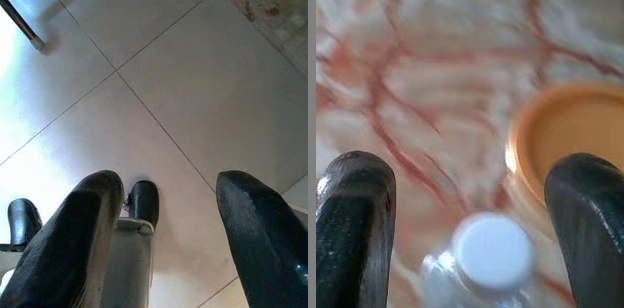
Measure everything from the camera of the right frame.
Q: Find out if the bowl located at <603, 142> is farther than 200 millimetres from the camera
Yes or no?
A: yes
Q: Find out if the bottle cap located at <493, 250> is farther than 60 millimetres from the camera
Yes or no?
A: yes
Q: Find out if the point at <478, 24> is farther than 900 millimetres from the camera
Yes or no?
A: no
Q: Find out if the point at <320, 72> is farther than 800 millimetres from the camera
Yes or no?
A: no
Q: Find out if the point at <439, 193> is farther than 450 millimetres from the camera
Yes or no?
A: no
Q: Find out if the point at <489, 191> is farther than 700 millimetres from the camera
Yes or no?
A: no
